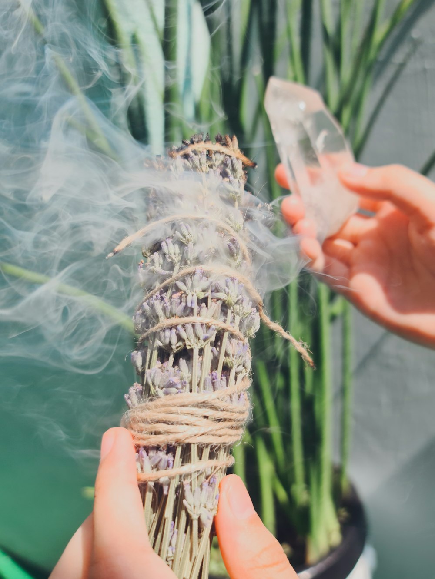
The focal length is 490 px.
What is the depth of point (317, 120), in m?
0.210
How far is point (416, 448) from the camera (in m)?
0.297
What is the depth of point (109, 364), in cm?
28.0
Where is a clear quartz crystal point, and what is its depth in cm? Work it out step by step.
Pixel: (311, 153)
Edge pixels: (279, 78), (337, 230)
Size in the image = sqrt((337 - 279)^2 + (230 - 78)^2) = 163 px
Actual size ≈ 7.0 cm
Distance from the camera = focal length * actual size / size in the image = 490 * 7.0 / 163 = 21.0 cm
